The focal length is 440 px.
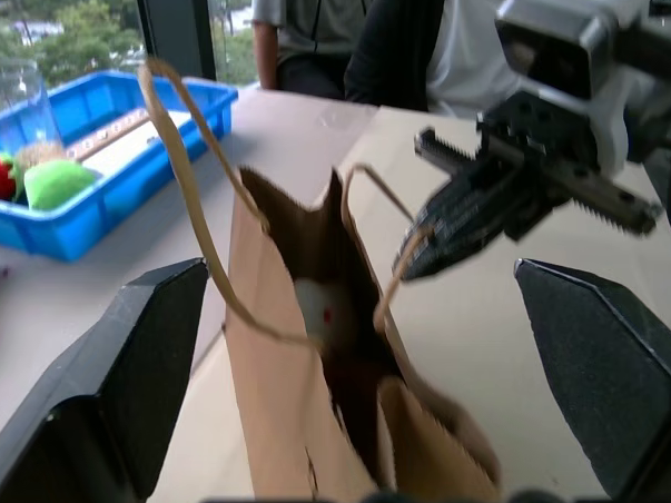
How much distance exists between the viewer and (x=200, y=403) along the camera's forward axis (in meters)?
0.282

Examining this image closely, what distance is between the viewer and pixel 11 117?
440mm

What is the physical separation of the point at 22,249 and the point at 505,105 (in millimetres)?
416

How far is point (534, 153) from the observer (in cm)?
18.3

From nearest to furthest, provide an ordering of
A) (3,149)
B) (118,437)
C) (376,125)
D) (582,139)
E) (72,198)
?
(118,437), (582,139), (72,198), (3,149), (376,125)

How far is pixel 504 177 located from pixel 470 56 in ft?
2.714

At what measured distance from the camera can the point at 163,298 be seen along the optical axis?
0.254 feet

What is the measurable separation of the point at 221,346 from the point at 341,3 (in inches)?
45.53

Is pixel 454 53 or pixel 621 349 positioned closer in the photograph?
pixel 621 349

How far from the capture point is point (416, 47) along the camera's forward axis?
0.896 meters

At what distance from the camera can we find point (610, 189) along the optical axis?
177 millimetres

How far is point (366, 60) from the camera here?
91.1cm

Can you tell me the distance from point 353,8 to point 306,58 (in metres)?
0.185

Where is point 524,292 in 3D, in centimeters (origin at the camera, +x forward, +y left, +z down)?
(10.6, -4.5, 1.0)

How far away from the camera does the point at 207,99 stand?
613mm

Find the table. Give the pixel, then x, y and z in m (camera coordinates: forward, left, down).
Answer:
[317,126], at (0.651, 0.026, -0.185)

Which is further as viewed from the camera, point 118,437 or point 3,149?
point 3,149

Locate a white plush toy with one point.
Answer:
(318, 313)

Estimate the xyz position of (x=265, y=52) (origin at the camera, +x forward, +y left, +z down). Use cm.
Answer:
(119.6, 19.2, -54.4)
